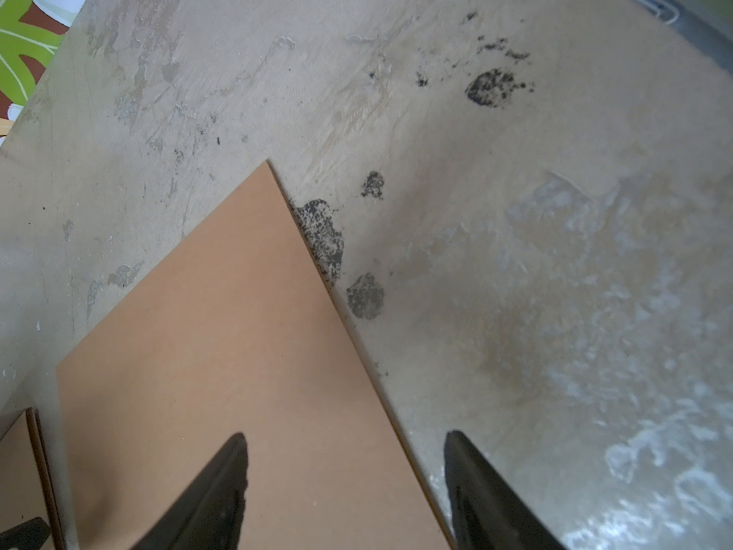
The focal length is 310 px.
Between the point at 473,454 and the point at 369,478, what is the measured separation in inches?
2.60

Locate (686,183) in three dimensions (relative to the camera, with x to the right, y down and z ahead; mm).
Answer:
(101, -27, 105)

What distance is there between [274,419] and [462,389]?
93 millimetres

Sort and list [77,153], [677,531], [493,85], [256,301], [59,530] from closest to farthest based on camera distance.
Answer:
[677,531] → [493,85] → [256,301] → [59,530] → [77,153]

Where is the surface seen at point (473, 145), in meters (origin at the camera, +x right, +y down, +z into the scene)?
(0.043, -0.049, 0.130)

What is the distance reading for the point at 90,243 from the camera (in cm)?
23.0

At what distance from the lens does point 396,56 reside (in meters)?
0.15

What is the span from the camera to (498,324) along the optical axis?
0.12 m

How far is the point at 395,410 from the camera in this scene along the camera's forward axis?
5.19 inches

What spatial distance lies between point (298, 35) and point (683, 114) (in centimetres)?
17.1

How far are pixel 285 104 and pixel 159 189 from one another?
0.359 ft

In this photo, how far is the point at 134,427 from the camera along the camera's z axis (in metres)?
0.19

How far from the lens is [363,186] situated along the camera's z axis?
146 mm

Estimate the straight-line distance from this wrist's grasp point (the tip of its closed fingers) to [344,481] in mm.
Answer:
54

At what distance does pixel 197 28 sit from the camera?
203mm

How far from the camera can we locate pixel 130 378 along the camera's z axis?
0.643 ft

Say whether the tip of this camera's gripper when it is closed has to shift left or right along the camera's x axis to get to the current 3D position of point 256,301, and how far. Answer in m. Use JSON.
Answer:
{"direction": "left", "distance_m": 0.054}

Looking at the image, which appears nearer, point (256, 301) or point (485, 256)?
point (485, 256)

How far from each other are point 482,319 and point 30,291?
1.243 ft

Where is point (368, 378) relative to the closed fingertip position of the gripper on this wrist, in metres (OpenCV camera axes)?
(0.007, -0.008, 0.041)

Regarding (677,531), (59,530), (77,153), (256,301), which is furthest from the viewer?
(77,153)

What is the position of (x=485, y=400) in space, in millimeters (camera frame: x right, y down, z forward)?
(44, 44, 120)

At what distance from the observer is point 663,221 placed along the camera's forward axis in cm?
10.6

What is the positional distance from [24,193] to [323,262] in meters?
0.35

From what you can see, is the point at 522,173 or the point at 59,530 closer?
the point at 522,173

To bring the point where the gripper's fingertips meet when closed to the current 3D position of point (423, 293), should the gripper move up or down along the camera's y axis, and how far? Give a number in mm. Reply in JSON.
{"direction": "up", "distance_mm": 43}

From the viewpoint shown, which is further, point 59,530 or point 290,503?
point 59,530
